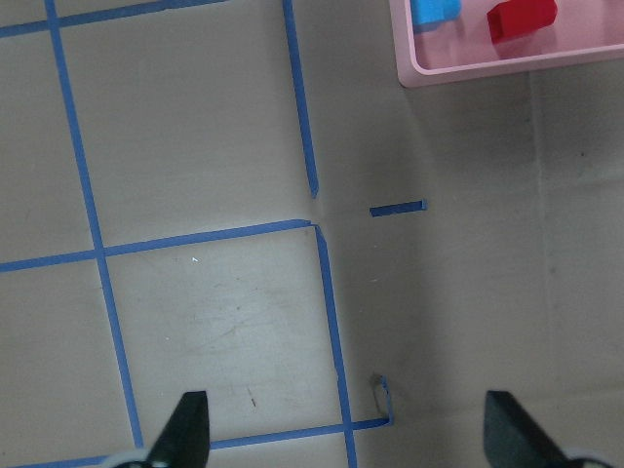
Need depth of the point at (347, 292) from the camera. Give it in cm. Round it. approx. 50cm
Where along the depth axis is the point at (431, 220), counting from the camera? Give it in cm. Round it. approx. 49cm
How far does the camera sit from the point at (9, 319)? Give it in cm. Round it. approx. 50cm
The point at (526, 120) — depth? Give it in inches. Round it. approx. 19in
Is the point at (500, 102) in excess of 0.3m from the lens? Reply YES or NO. YES
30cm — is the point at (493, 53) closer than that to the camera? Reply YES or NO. NO
